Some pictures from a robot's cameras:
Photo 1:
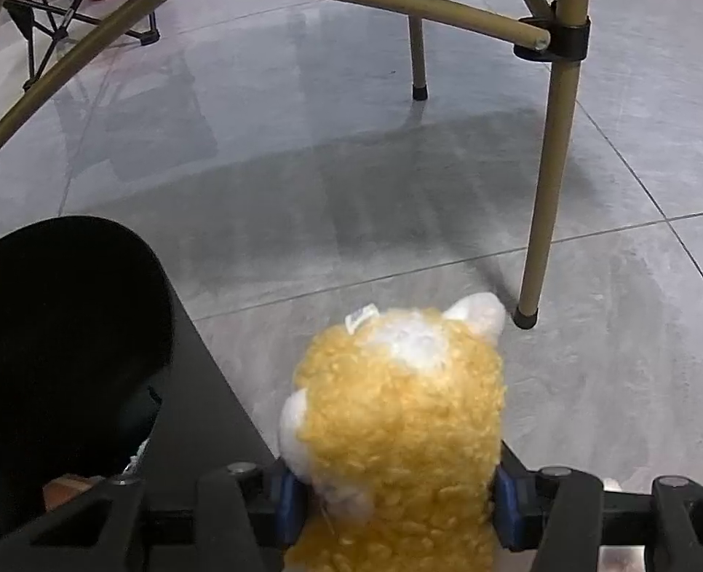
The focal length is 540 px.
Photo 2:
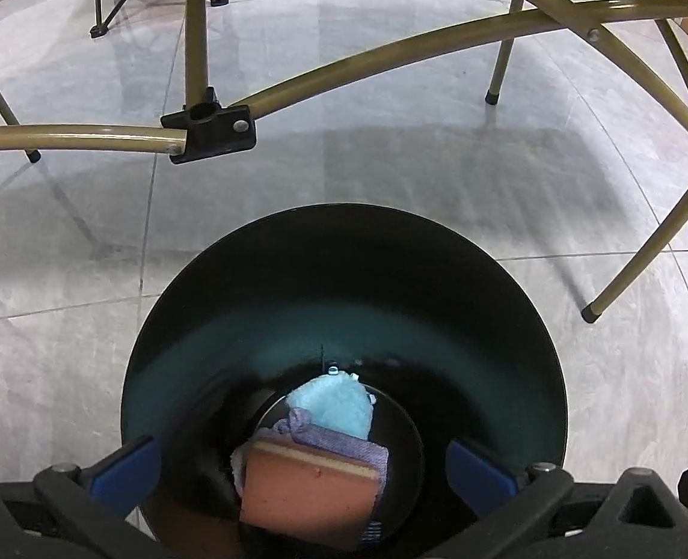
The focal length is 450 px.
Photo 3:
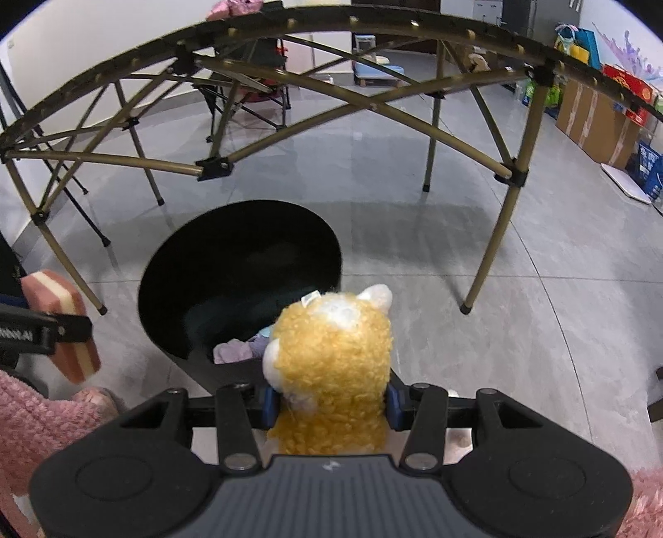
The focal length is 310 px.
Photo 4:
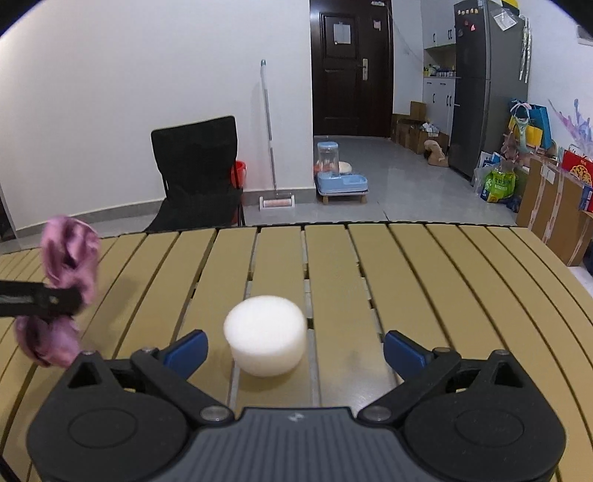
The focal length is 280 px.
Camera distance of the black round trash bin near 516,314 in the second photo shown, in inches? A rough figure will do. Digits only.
9

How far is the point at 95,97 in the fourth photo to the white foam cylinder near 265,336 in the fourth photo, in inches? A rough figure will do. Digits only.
74

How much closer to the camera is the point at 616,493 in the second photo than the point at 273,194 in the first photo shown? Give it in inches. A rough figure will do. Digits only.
24

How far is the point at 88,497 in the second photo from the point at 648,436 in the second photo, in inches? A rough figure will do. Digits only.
24

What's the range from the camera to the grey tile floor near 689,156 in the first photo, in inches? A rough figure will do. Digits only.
26

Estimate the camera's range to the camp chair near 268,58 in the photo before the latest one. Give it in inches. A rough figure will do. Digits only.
41

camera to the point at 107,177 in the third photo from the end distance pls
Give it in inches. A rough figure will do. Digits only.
24

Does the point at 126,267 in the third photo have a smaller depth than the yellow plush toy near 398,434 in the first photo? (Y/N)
N

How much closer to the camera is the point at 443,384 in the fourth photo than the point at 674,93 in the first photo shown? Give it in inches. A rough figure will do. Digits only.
27

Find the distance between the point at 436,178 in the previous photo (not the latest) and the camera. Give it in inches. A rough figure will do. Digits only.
34

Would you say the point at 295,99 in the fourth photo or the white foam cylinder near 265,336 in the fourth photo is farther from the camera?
point at 295,99 in the fourth photo

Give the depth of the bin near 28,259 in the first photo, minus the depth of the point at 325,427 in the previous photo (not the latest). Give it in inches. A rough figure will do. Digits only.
8

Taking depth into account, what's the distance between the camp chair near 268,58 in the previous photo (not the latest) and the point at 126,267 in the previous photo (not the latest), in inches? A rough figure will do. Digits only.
43

